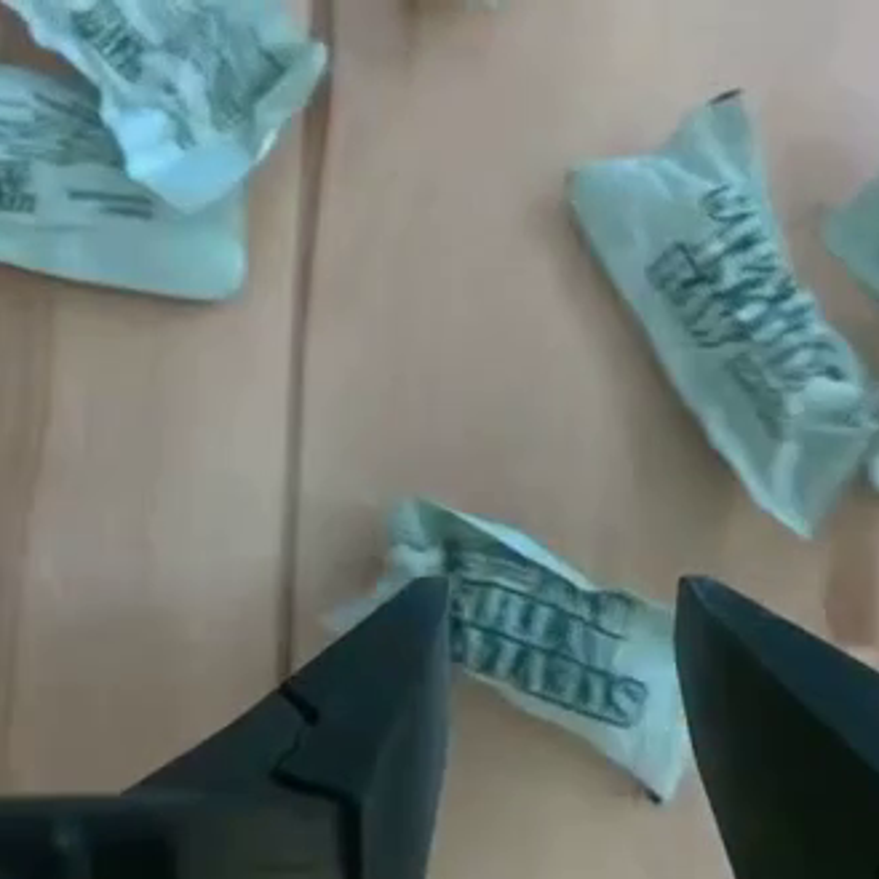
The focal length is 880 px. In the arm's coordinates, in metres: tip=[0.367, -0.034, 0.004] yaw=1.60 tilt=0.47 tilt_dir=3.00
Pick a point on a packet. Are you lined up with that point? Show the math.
Packet: at (674, 209)
Going straight down, the gripper lands at: (575, 622)
Error right in the image ≈ 0.015 m
Error up in the image ≈ 0.058 m
Image right, in the arm's axes = (cos(yaw), sin(yaw)) = (cos(1.60), sin(1.60)) = (-0.029, 1.000)
Image up, in the arm's axes = (-sin(yaw), cos(yaw)) = (-1.000, -0.029)
Move = error right × image right + error up × image up = 0.015 × (-0.029, 1.000) + 0.058 × (-1.000, -0.029) = (-0.058, 0.013) m
Target = tip + move = (0.367, -0.034) + (-0.058, 0.013) = (0.309, -0.021) m
Distance to move = √((-0.058)² + 0.013²) = 0.059 m
Lined up (within 0.02 m)? 0.059 ≥ 0.02, so no
